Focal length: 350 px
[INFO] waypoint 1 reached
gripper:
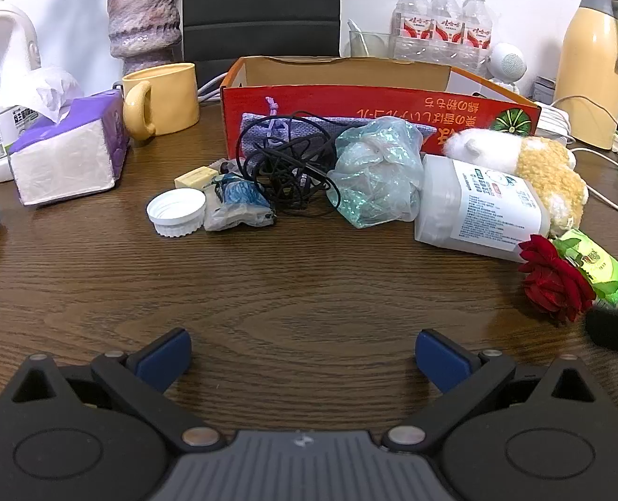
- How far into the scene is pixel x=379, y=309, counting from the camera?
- 17.3 centimeters
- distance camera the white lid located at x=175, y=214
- 21.2 centimeters
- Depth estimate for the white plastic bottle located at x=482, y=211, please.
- 18.2 centimeters
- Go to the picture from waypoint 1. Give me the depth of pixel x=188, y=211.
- 21.4 centimeters
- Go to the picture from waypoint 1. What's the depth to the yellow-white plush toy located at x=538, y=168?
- 21.5 centimeters
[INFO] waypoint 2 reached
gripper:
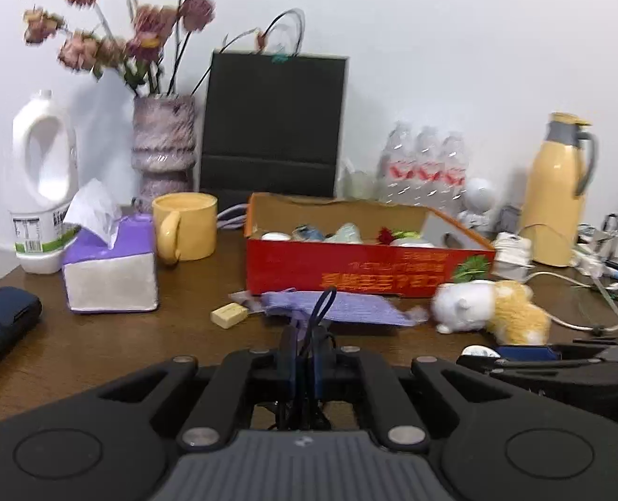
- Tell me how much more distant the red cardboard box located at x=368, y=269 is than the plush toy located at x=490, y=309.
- 6.3 centimeters
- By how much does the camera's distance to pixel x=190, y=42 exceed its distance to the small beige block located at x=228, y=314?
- 28.0 centimeters
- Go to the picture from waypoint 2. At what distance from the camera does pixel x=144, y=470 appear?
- 4.6 centimeters
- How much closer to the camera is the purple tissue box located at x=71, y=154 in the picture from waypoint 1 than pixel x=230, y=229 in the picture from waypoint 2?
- 36.6 centimeters
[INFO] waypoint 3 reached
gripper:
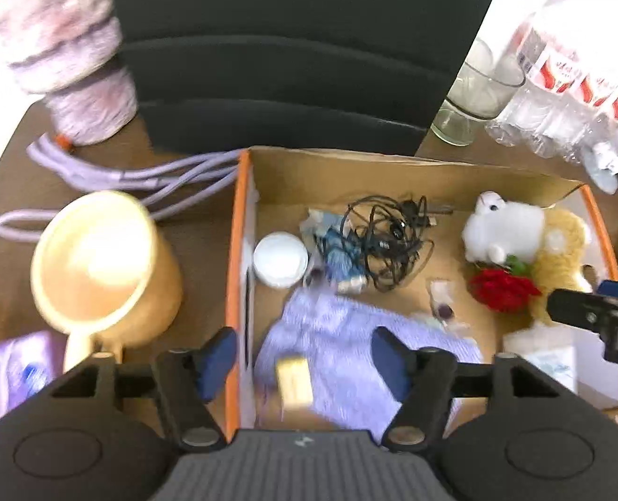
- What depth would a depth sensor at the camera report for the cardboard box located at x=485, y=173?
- 26.2 centimeters
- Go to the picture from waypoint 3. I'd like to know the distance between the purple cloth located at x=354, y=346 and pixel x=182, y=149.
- 23.6 centimeters
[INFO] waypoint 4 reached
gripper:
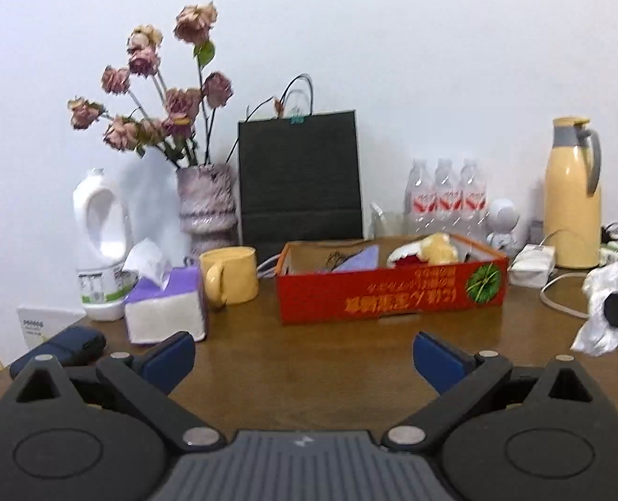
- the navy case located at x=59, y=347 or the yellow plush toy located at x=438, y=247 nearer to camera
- the navy case
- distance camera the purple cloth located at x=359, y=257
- 51.0 centimeters
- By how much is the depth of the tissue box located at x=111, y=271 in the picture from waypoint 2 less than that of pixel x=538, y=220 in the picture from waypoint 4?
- 42.7 centimeters
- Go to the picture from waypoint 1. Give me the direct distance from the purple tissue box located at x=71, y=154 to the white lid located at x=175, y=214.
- 12.8 centimeters
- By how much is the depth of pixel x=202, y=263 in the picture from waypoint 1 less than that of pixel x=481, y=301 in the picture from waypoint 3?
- 6.8 centimeters
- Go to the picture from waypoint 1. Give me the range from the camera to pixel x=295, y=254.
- 20.7 centimeters
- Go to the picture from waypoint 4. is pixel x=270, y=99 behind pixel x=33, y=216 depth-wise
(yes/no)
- no
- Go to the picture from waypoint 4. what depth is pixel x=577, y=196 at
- 53.4 centimeters
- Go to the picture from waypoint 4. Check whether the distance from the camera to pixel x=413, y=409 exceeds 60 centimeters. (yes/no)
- no
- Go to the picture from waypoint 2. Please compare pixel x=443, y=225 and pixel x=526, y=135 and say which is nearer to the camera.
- pixel x=443, y=225
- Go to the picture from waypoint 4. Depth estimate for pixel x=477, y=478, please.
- 4.4 centimeters
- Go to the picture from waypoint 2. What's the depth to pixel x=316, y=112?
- 58.2 centimeters
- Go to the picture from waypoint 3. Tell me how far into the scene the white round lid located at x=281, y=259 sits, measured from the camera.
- 26.1 centimeters
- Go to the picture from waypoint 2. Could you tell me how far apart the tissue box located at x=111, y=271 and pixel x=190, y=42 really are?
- 55.8 centimeters
